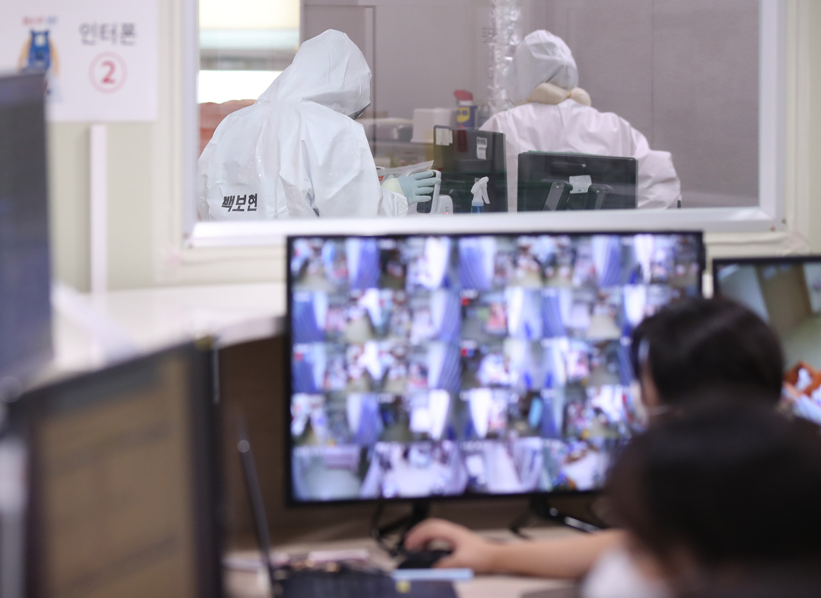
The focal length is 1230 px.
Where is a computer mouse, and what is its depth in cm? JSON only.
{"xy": [421, 559], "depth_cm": 202.9}
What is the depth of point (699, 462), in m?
1.329
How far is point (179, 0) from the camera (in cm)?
237.5
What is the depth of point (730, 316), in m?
1.888
